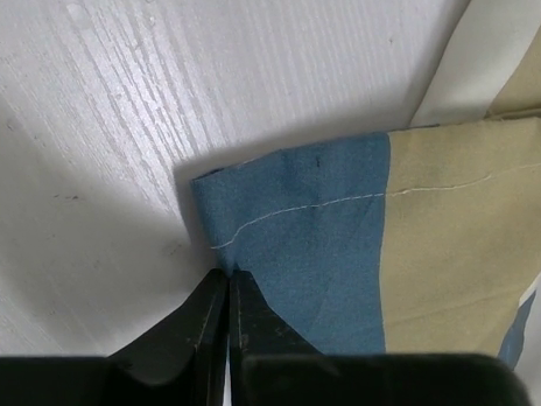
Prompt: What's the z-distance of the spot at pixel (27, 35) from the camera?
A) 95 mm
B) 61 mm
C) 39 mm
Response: A

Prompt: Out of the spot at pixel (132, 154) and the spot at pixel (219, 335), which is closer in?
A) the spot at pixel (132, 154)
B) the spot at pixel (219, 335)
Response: B

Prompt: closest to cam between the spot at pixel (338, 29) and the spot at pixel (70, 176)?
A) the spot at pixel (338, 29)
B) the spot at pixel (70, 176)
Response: B

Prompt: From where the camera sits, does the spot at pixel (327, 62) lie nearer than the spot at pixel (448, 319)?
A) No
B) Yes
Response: B

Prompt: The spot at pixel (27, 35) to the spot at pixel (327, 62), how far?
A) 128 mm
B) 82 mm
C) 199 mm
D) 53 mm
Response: B

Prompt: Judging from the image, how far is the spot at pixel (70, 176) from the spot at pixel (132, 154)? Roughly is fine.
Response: 16 mm

